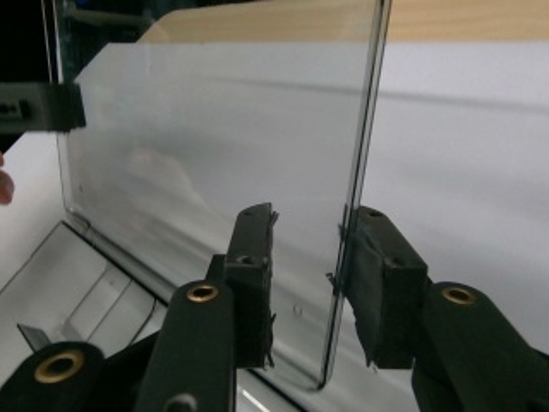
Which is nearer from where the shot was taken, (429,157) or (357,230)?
(357,230)

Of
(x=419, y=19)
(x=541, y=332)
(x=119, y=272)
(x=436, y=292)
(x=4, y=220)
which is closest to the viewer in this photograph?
(x=436, y=292)

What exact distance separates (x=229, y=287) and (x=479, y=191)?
0.137m

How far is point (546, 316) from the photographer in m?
0.128

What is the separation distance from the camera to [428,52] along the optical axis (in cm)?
22.6

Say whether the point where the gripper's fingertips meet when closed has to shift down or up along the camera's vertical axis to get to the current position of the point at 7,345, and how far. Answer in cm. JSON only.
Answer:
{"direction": "down", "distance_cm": 8.4}

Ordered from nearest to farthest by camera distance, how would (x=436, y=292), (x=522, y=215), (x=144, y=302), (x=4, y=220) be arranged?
(x=436, y=292) → (x=522, y=215) → (x=144, y=302) → (x=4, y=220)

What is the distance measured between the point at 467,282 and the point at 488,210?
0.034 m

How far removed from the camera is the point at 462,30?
0.836 feet

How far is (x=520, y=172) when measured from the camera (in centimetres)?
16.0

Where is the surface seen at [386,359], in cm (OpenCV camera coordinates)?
(2.3, 3.2, 7.7)

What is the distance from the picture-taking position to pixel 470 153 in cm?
17.6

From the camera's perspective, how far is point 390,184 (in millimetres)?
185

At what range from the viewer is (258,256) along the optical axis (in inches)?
3.03

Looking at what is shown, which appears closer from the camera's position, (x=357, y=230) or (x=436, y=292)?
(x=436, y=292)

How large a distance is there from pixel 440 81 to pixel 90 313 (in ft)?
0.807

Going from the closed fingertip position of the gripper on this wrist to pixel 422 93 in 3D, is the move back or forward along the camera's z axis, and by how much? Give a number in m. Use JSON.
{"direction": "forward", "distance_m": 0.097}

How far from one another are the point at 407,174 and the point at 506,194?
0.044 meters

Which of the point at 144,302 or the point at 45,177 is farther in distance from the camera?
the point at 45,177

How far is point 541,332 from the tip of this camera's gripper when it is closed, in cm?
9.1

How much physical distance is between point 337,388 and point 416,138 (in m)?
0.127

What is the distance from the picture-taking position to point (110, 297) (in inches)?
8.82

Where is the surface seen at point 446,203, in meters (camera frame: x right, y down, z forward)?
(0.077, -0.001, 0.167)

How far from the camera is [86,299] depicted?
9.17 inches

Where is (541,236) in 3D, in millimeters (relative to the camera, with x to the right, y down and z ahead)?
(102, 12, 143)

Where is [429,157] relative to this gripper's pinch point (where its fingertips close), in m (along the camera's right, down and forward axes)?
(0.069, -0.033, 0.072)
